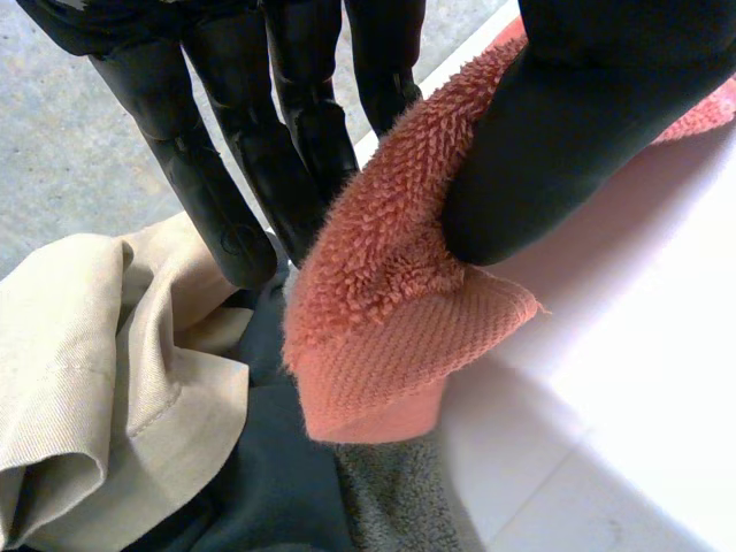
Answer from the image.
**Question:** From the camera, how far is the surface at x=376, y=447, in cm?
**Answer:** It's 19.8 centimetres away.

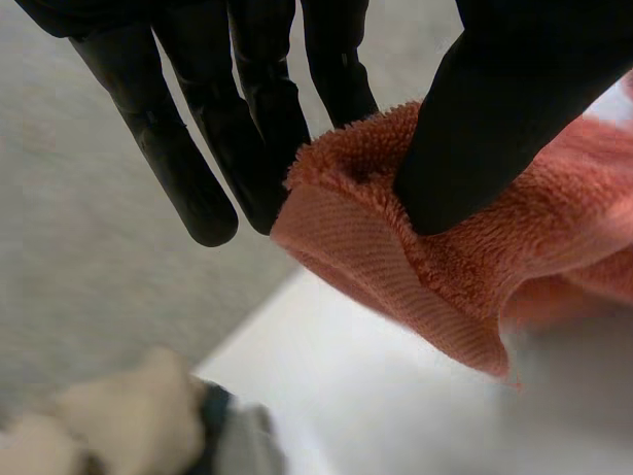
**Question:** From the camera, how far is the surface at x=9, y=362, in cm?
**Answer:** It's 57.7 centimetres away.

